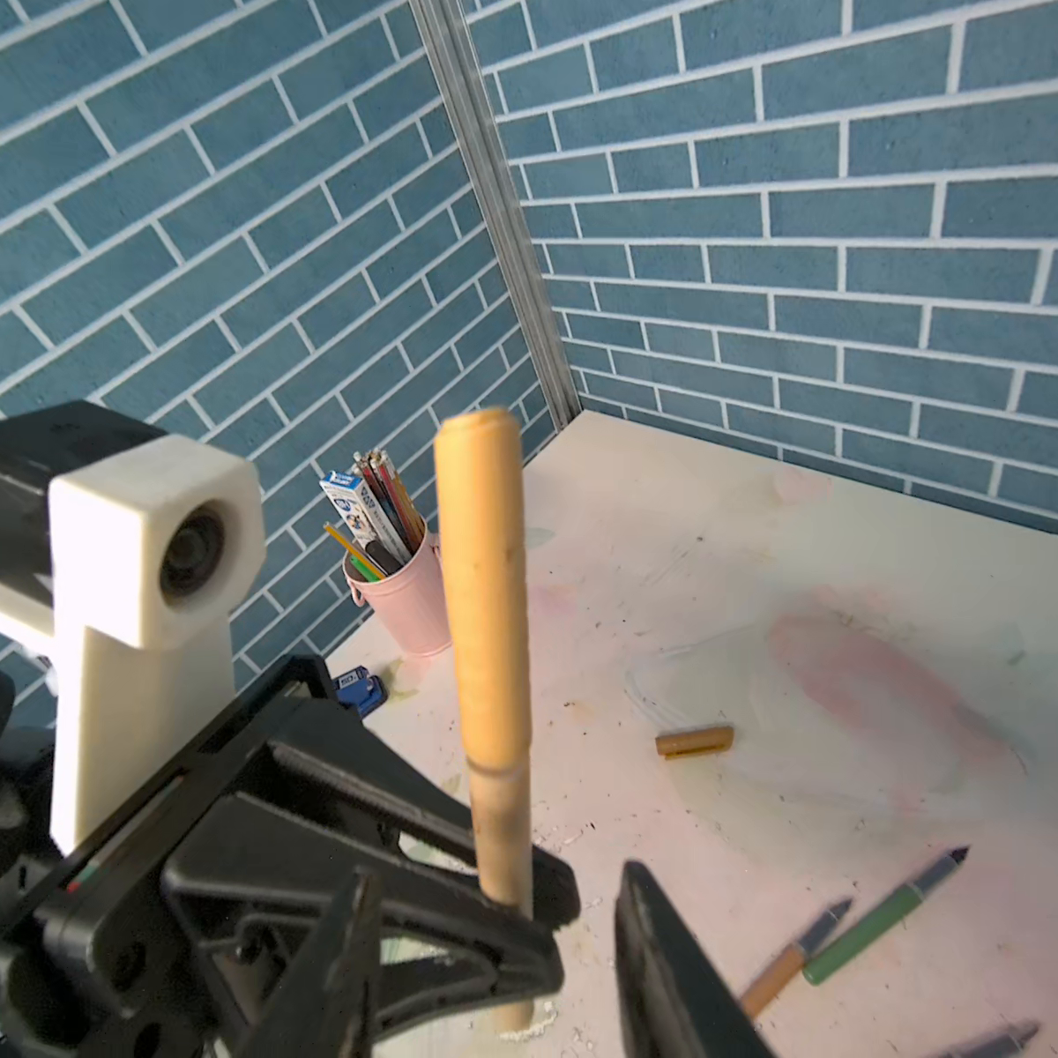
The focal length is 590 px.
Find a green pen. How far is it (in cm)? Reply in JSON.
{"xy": [875, 923], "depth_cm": 35.0}
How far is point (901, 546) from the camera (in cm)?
51.1
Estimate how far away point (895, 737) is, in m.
0.418
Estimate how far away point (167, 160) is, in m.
0.493
